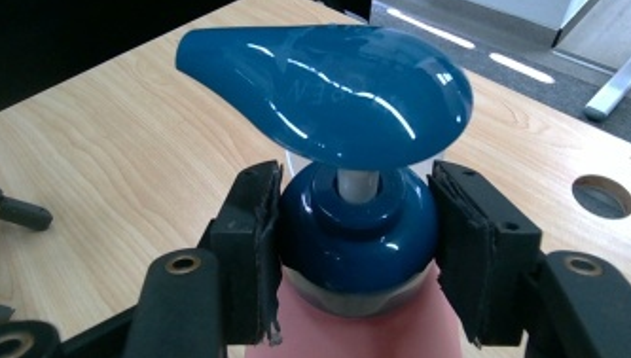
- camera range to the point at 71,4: 95.9 cm
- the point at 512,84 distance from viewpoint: 142.5 cm
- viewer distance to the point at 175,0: 113.9 cm
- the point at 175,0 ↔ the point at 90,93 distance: 75.8 cm
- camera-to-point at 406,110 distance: 5.5 cm
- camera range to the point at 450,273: 8.6 cm
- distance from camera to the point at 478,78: 48.0 cm
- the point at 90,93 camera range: 50.1 cm
